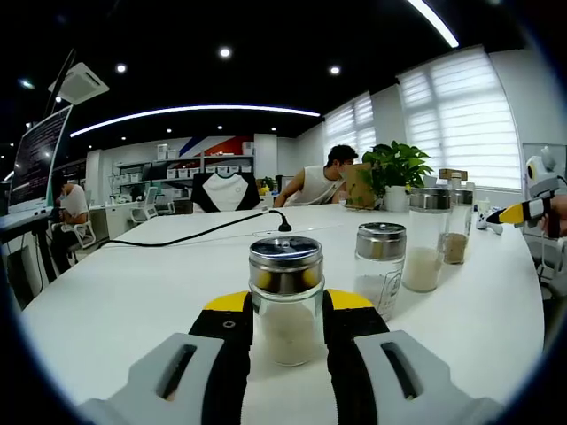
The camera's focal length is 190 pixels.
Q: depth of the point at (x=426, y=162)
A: 1.90 meters
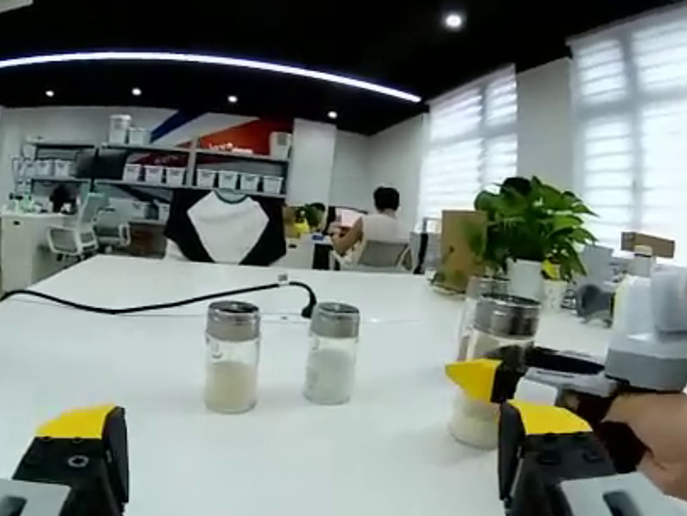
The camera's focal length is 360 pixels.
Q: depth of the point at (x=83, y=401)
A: 0.22 meters
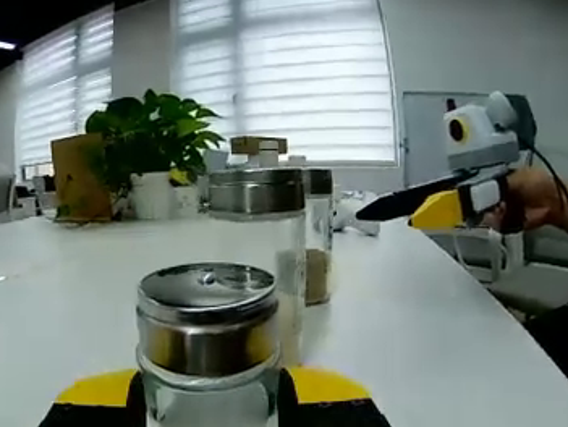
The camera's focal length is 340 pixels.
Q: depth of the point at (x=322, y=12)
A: 2.24 meters
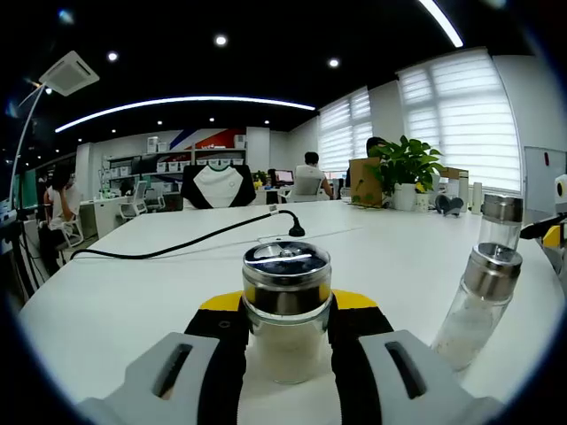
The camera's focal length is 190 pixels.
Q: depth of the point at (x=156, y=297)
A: 0.16 meters
